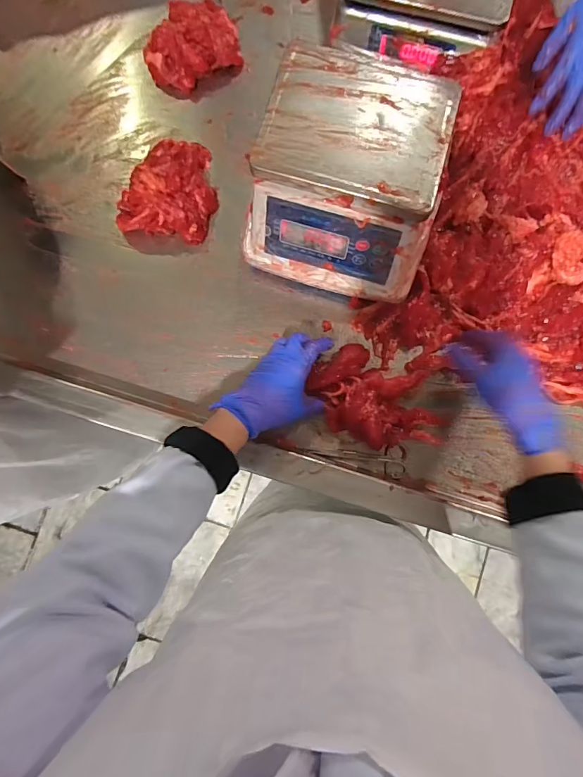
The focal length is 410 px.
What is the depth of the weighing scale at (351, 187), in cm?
52.6
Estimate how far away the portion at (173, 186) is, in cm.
58.7
